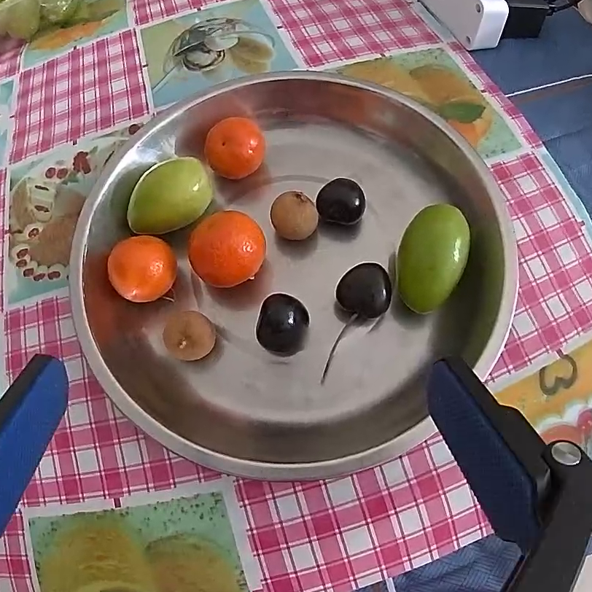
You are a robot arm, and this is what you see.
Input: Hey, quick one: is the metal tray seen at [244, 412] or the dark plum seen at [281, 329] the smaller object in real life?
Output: the dark plum
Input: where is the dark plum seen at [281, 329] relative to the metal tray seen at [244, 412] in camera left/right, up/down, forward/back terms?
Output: right: 0.017 m; up: 0.043 m; back: 0.002 m
